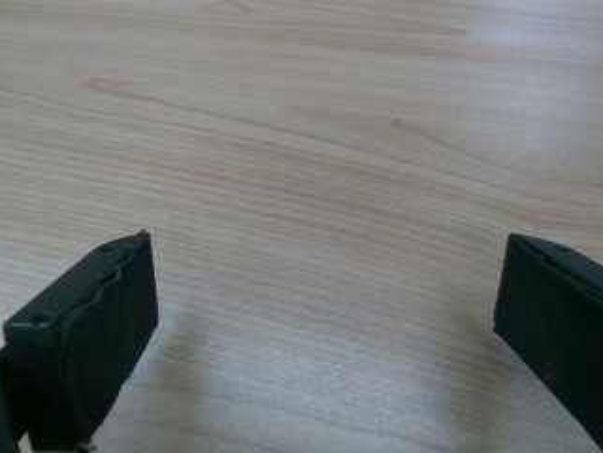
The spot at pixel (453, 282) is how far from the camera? roughly 115mm
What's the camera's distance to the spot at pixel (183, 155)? roughly 139mm
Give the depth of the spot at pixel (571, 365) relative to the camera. roughly 71mm
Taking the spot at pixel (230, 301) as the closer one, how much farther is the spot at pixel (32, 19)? roughly 66mm
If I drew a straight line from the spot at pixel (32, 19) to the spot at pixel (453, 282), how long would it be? roughly 205mm
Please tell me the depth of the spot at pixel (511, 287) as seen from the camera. roughly 86mm
